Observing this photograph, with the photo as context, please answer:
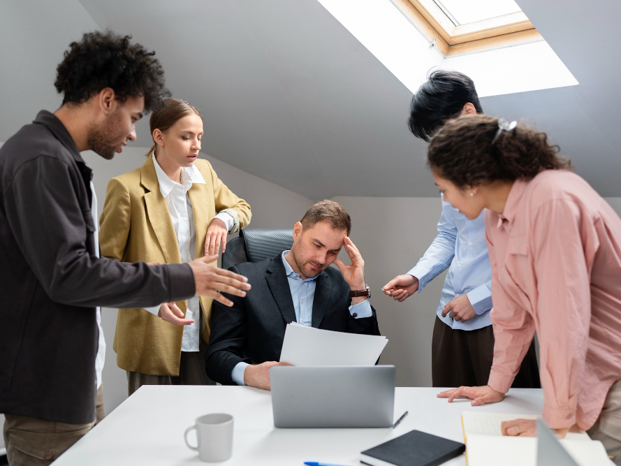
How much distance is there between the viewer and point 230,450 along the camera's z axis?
111cm

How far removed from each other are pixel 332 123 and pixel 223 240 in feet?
3.35

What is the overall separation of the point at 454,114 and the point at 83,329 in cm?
133

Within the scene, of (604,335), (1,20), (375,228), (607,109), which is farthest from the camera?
(375,228)

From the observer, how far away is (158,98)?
4.62 feet

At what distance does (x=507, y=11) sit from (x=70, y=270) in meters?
2.12

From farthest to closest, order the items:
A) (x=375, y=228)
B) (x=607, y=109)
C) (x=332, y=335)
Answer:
1. (x=375, y=228)
2. (x=607, y=109)
3. (x=332, y=335)

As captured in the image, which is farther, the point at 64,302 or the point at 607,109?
the point at 607,109

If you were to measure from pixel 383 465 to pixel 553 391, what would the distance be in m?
0.37

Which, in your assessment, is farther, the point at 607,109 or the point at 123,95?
the point at 607,109

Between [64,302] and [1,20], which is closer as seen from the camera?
[64,302]

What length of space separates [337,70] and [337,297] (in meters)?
1.08

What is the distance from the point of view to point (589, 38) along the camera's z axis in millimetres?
1709

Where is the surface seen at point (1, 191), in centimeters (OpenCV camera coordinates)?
(-66, -9, 114)

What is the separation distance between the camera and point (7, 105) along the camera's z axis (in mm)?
2589

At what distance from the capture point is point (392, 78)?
2363mm

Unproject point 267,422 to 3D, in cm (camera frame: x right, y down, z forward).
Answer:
(-10, 46, 129)

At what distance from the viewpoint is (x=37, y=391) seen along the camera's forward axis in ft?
3.75

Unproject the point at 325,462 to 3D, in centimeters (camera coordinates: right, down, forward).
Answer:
(3, 47, 109)

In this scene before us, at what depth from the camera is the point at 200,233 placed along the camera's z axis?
2067 mm

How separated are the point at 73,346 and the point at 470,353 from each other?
1.29m

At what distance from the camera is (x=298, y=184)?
3.50 m

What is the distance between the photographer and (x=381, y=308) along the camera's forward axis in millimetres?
3438
